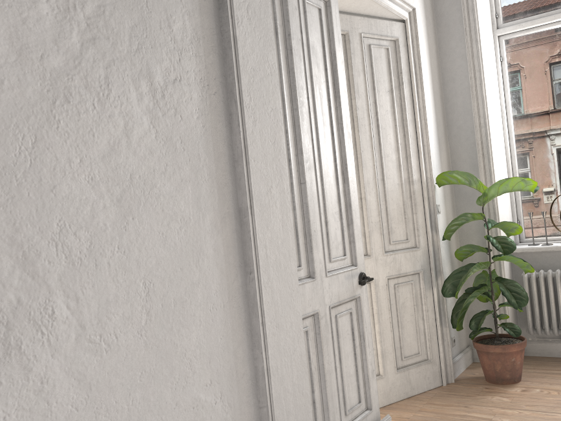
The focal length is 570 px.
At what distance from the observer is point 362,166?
13.3ft

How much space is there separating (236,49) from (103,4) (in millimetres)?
713

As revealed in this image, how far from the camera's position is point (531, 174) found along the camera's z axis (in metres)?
5.07

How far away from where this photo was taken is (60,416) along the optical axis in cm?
171

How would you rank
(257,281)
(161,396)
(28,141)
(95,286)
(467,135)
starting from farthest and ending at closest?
(467,135)
(257,281)
(161,396)
(95,286)
(28,141)

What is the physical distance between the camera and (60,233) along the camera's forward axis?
5.80ft

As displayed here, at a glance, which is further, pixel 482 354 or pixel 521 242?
pixel 521 242

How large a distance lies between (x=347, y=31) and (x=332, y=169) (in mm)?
1303

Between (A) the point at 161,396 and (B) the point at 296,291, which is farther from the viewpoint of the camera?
(B) the point at 296,291

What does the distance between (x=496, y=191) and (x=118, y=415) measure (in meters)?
3.36

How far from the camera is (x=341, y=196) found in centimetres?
336

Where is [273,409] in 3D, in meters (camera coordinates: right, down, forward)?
(-0.03, 0.88, 2.55)

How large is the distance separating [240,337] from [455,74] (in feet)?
11.3

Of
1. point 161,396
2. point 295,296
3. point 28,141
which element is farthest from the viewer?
point 295,296

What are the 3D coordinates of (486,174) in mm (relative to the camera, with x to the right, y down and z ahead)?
(1738, -305, 4787)

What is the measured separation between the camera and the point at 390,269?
4.15 m

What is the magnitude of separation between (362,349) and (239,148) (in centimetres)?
157

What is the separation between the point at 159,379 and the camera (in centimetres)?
204

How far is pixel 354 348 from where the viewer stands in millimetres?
3320

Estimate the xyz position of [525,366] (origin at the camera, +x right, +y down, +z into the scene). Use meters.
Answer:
(1.99, 1.27, 4.62)

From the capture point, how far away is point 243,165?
2.47 metres

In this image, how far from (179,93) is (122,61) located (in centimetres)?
28

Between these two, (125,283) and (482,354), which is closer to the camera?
(125,283)
